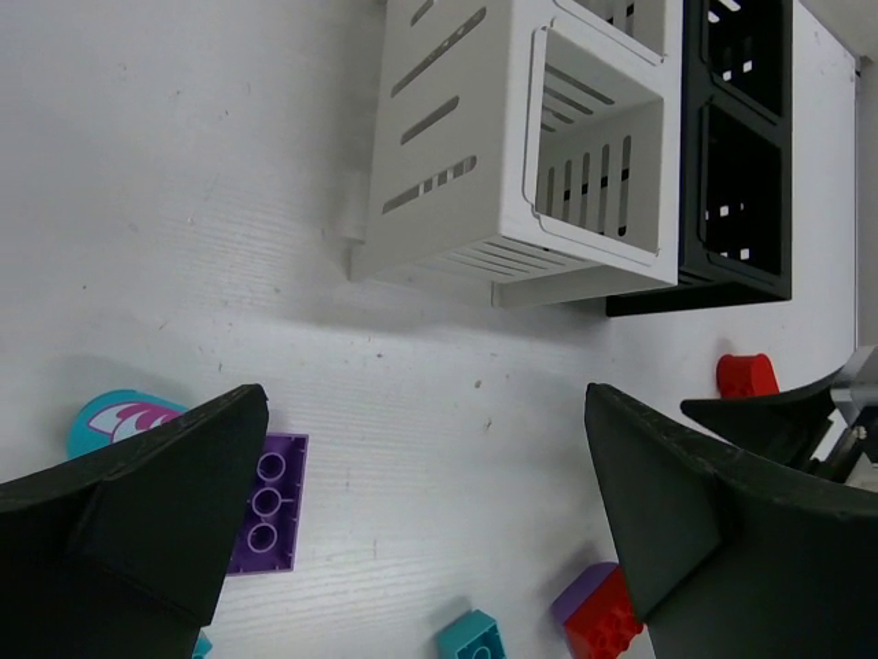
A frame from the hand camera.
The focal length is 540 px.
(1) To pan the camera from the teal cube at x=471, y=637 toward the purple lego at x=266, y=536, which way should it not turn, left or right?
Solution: right
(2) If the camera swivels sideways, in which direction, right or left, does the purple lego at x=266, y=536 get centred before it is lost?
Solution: left
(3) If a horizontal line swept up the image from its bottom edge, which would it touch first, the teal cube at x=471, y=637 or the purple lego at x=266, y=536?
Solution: the teal cube
